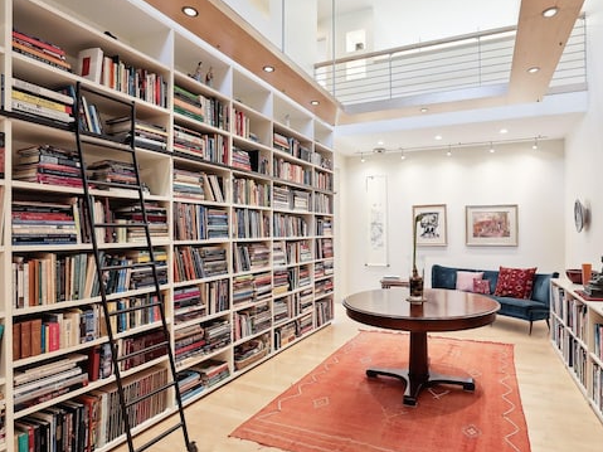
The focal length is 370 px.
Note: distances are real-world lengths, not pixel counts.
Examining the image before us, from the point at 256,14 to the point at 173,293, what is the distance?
3.05 meters

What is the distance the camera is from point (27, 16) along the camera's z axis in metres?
2.19

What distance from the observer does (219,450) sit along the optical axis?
7.31ft

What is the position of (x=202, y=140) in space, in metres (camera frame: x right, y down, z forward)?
(-0.78, -0.68, 3.11)

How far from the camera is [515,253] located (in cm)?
561

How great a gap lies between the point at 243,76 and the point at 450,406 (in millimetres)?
3299

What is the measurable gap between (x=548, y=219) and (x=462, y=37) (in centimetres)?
307

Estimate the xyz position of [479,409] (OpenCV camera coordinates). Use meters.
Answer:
(1.29, 1.33, 2.50)

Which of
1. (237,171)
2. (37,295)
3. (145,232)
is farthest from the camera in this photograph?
(237,171)

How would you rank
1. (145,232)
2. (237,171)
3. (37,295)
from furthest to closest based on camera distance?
1. (237,171)
2. (145,232)
3. (37,295)

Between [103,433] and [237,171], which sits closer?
[103,433]

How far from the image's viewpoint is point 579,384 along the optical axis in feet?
9.00

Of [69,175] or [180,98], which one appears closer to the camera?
[69,175]

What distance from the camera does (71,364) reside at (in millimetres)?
2135

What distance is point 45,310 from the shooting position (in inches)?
81.0

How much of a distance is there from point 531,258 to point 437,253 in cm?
147

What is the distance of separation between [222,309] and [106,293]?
108 centimetres

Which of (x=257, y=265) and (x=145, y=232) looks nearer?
(x=145, y=232)

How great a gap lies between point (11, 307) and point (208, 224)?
143 centimetres

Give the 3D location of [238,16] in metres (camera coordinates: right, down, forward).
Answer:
(-0.41, -1.43, 2.66)

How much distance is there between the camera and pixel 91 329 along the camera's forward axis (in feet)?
7.33

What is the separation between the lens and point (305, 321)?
452 cm

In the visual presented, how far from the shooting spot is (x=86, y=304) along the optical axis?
2236 mm
